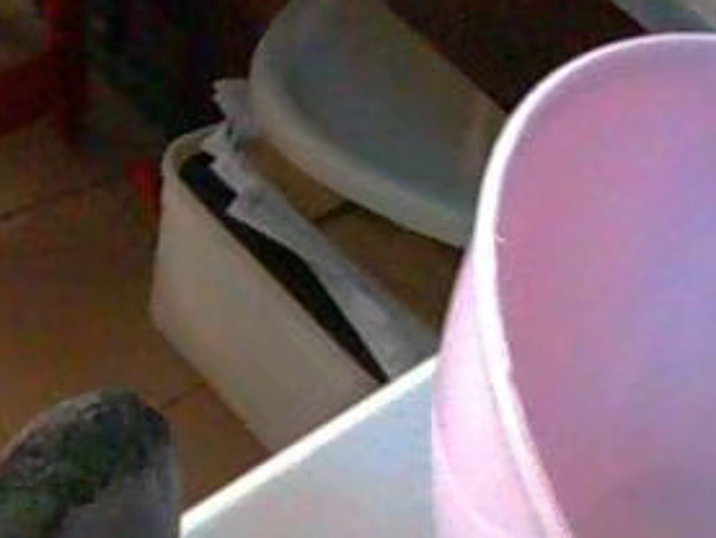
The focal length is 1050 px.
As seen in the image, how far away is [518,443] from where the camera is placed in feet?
0.302

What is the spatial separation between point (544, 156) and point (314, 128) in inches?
28.80

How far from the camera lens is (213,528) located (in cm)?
14.9

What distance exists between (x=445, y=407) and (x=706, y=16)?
242mm

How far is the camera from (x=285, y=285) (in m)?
0.838

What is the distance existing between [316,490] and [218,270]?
74.1cm

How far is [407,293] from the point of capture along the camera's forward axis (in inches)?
31.91

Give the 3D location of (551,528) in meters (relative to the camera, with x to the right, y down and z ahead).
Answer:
(0.016, 0.022, 0.086)

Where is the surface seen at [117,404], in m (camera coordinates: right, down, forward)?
(-0.022, 0.012, 0.095)

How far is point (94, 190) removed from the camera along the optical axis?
1.089 meters

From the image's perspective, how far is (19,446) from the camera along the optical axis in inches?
3.26

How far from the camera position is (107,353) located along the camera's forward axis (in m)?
0.971

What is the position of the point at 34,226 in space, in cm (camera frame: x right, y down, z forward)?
(-31.1, -3.9, 103.7)

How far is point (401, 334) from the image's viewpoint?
0.793m

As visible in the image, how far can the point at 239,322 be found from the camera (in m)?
0.899
